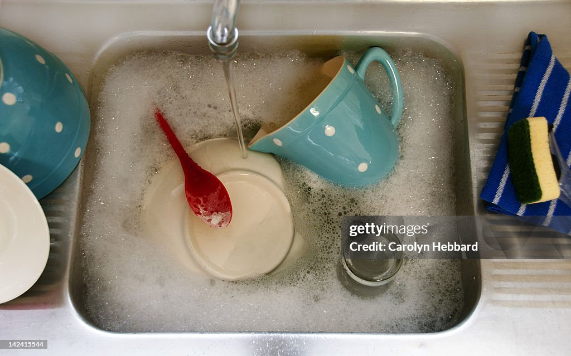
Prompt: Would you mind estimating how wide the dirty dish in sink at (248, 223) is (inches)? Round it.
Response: 8 in

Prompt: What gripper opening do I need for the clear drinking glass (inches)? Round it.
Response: 3 in

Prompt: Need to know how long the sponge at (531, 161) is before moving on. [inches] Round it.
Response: 4 in

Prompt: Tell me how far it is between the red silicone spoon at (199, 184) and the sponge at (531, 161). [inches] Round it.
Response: 15 in

